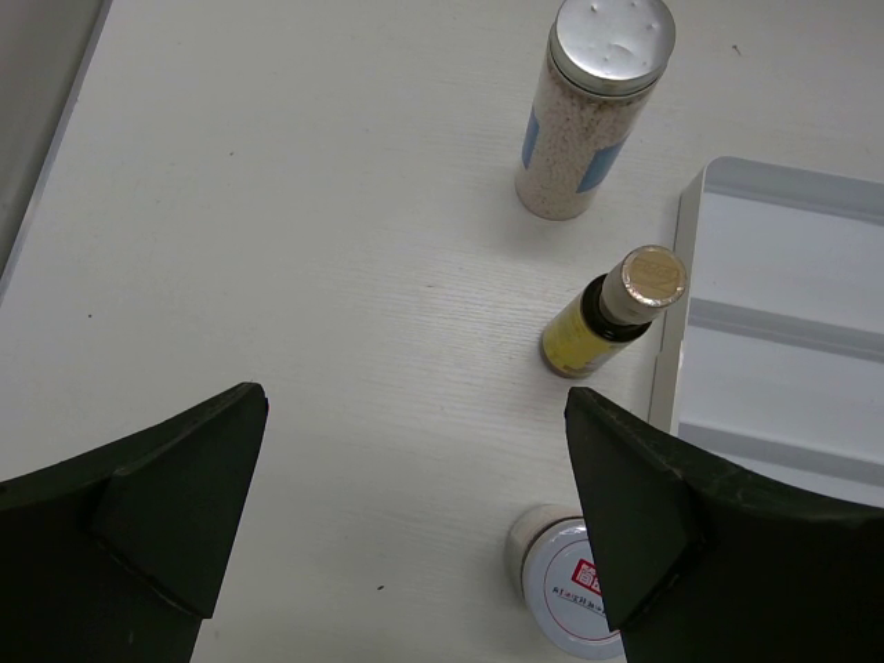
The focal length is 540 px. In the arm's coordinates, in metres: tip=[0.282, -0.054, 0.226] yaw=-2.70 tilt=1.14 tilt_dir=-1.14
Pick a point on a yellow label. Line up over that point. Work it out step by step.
Yellow label: at (575, 351)
Going straight down, the gripper lands at: (419, 445)
Gap right in the image ≈ 0.088 m
Gap up in the image ≈ 0.048 m
Image right, in the arm's axes = (cos(yaw), sin(yaw)) = (cos(-2.70), sin(-2.70)) = (-0.904, -0.427)
Image up, in the arm's axes = (-sin(yaw), cos(yaw)) = (0.427, -0.904)
Move = gap right × image right + gap up × image up = 0.088 × (-0.904, -0.427) + 0.048 × (0.427, -0.904) = (-0.059, -0.081) m
Target = tip + move = (0.282, -0.054) + (-0.059, -0.081) = (0.223, -0.135) m
Length of the move = √((-0.059)² + (-0.081)²) = 0.100 m
Lined up before the move (within 0.02 m)? 0.100 ≥ 0.02, so no
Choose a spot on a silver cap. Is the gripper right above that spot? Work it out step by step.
Silver cap: at (612, 47)
Going straight down, the gripper lands at: (419, 445)
Gap right in the image ≈ 0.090 m
Gap up in the image ≈ 0.174 m
Image right, in the arm's axes = (cos(yaw), sin(yaw)) = (cos(-2.70), sin(-2.70)) = (-0.904, -0.427)
Image up, in the arm's axes = (-sin(yaw), cos(yaw)) = (0.427, -0.904)
Move = gap right × image right + gap up × image up = 0.090 × (-0.904, -0.427) + 0.174 × (0.427, -0.904) = (-0.007, -0.196) m
Target = tip + move = (0.282, -0.054) + (-0.007, -0.196) = (0.275, -0.250) m
Length of the move = √((-0.007)² + (-0.196)²) = 0.196 m
Lined up (within 0.02 m)? 0.196 ≥ 0.02, so no
